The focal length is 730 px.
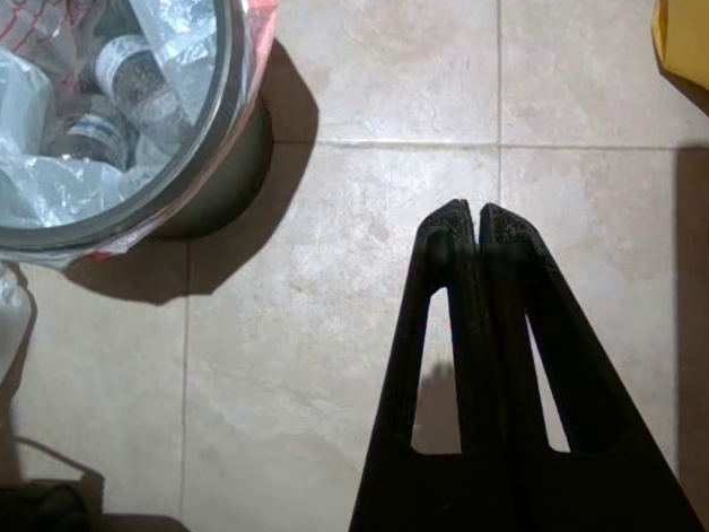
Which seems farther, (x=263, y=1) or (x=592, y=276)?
(x=592, y=276)

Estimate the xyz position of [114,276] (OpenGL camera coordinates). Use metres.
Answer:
(-0.235, -0.009, -0.741)

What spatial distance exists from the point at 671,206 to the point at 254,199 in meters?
0.42

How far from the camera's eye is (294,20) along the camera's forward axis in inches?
28.87

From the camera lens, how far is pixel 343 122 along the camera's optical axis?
732 millimetres

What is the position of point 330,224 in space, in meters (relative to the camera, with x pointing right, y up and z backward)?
(-0.023, 0.043, -0.730)

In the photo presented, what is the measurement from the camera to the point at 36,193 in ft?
1.56

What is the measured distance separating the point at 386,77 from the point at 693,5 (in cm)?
29.7

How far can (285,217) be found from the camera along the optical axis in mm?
734

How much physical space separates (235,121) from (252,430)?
35.7 centimetres

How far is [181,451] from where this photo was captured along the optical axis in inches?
28.64

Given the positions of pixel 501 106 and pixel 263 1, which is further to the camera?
pixel 501 106

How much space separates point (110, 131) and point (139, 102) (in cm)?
2.8

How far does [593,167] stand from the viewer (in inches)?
27.94

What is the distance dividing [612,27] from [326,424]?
489 mm

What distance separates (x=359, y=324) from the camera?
0.72 metres

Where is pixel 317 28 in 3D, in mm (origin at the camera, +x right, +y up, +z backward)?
(-36, 239, -732)

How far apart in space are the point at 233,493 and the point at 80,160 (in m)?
0.38

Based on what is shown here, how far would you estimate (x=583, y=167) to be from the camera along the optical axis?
71.1cm

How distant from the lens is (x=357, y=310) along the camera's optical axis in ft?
2.38

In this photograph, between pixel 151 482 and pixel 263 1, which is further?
pixel 151 482
